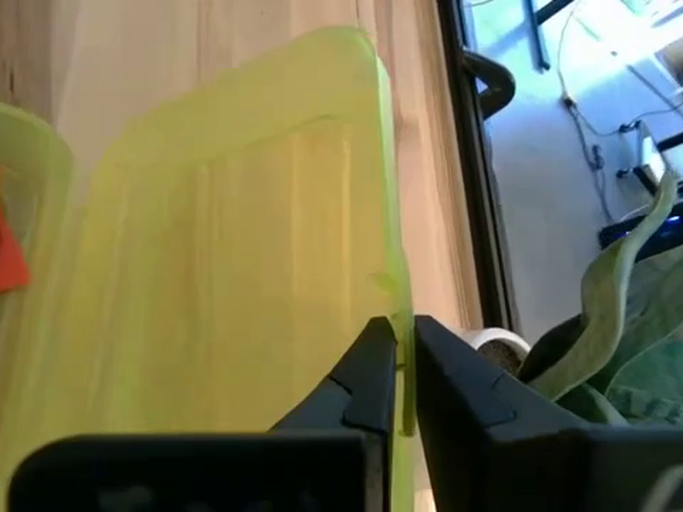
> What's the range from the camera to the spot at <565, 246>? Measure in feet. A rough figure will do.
8
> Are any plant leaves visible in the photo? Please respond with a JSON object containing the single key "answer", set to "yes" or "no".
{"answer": "yes"}
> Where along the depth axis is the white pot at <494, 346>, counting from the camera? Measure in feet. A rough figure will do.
1
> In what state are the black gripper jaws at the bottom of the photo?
Closed on a thin edge
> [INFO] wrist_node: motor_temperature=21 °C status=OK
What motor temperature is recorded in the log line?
21 °C
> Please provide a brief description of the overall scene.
A black gripper holds the edge of a translucent yellow-green plastic object above a wooden surface. A similar yellow-green object with something red in it is partly visible on the left. On the right are broad green leaves and a white pot, with cables lying on a pale floor beyond.
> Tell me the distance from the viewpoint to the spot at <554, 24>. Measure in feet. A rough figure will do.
10
